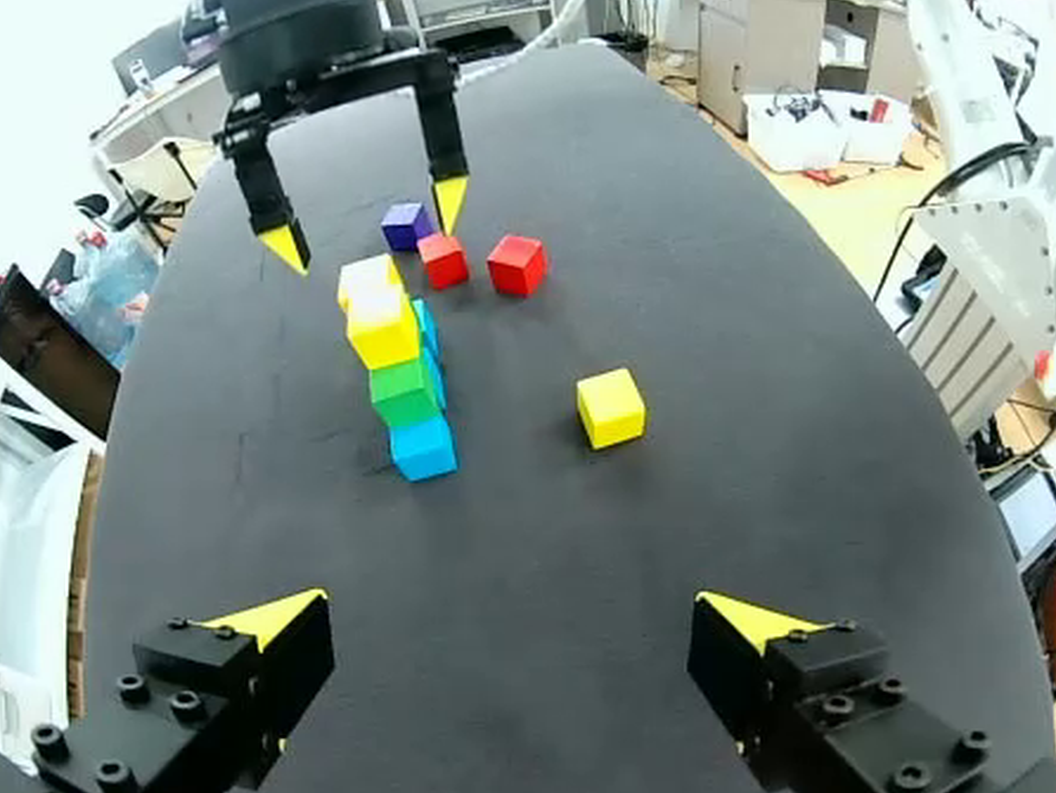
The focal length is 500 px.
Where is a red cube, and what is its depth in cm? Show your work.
Pixel: (519, 259)
Edges: (488, 265), (548, 265)
Size in pixels = 548 − 488 = 60 px
Physical size ≈ 4.4 cm
Distance = focal length × physical size ÷ size in pixels = 500 × 4.4 ÷ 60 = 36.7 cm
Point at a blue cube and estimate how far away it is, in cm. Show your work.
Pixel: (425, 443)
Edges: (394, 457), (452, 442)
Size in pixels = √((452 − 394)² + (457 − 442)²) = 60 px
Physical size ≈ 3.3 cm
Distance = focal length × physical size ÷ size in pixels = 500 × 3.3 ÷ 60 = 27.5 cm
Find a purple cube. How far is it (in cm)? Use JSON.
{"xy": [408, 223], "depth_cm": 38.7}
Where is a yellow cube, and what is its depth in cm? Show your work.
Pixel: (614, 413)
Edges: (601, 375), (622, 440)
Size in pixels = √((622 − 601)² + (440 − 375)²) = 68 px
Physical size ≈ 3.9 cm
Distance = focal length × physical size ÷ size in pixels = 500 × 3.9 ÷ 68 = 28.7 cm
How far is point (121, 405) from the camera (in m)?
0.391
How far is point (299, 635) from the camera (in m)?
0.098
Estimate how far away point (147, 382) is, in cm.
40.0
